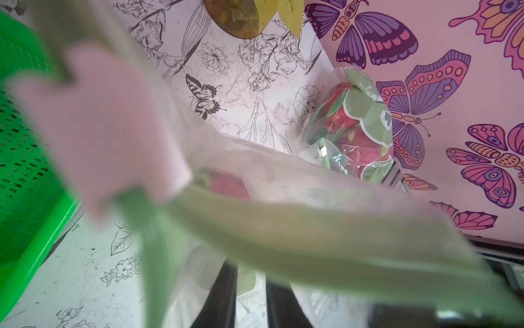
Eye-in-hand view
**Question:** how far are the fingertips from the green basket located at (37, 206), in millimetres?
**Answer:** 304

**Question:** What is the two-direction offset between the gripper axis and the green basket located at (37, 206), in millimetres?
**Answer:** 272 to the left, 65 down

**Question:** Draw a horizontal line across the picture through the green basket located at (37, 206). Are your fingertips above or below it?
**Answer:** below

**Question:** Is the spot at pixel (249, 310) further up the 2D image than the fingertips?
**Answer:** no

